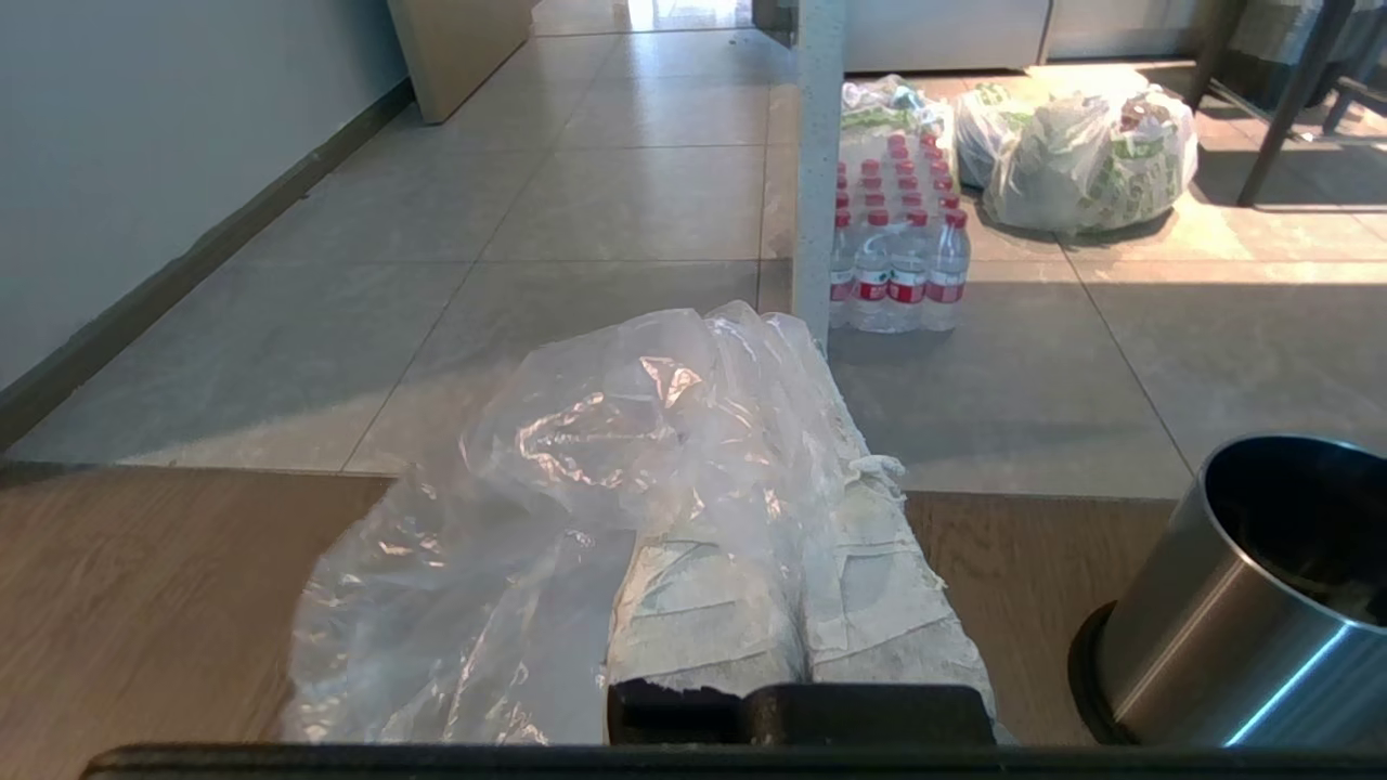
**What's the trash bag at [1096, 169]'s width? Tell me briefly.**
Just about 0.9 ft.

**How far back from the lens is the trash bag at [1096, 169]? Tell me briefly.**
Somewhere near 4.4 ft.

